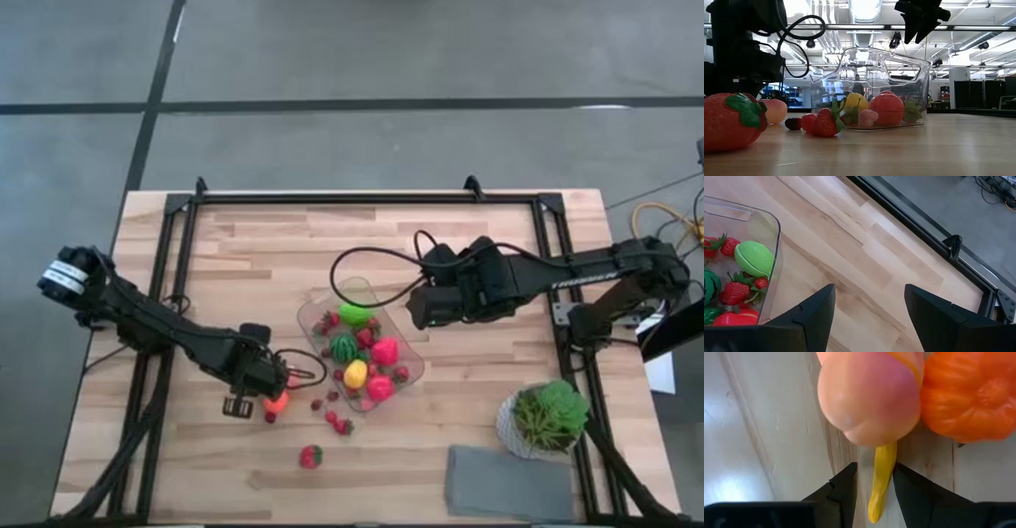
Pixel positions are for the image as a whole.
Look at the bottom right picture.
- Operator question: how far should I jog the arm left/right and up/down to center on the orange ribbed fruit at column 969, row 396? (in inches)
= right: 1.3, then up: 2.0
